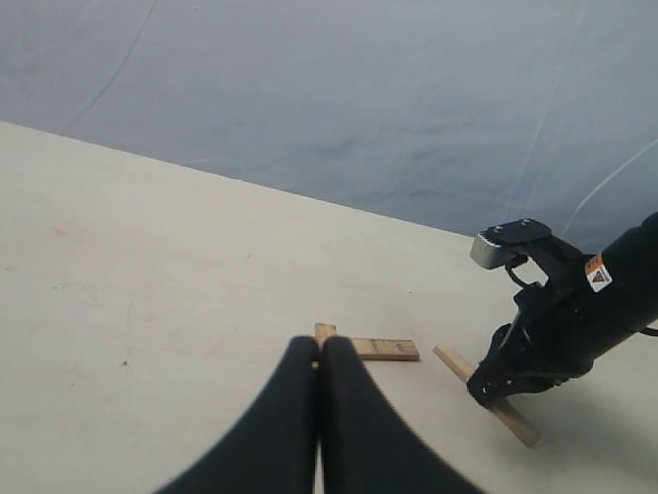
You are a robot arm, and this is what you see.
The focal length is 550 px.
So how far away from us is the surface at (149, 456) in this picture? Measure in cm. I'd estimate 32.3cm.
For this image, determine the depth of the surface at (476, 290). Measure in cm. It's 66.4cm away.
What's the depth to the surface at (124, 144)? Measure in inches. It's roughly 26.9in from the lens.
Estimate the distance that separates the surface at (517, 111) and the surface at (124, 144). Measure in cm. My estimate is 53.1cm.
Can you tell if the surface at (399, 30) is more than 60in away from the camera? No
